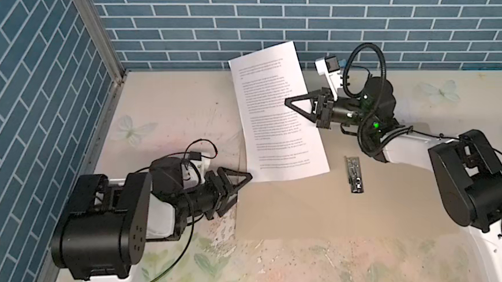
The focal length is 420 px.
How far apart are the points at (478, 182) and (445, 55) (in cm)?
68.8
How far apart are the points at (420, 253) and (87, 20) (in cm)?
100.1
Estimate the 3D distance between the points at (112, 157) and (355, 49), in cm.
66.8
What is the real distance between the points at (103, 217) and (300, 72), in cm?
49.2
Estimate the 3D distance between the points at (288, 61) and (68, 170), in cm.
60.9
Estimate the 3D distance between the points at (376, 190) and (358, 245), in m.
0.14
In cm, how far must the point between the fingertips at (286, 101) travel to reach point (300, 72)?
7.1
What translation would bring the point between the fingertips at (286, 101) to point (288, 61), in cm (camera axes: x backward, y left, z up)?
1.8, -0.4, 8.4
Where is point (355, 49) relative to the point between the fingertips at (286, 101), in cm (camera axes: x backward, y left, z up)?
8.0, -14.0, 10.0
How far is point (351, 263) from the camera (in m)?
0.88
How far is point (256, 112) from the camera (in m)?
0.97
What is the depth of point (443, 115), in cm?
115.1
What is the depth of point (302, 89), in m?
0.91
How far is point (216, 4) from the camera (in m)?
1.10
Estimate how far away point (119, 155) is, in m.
1.06
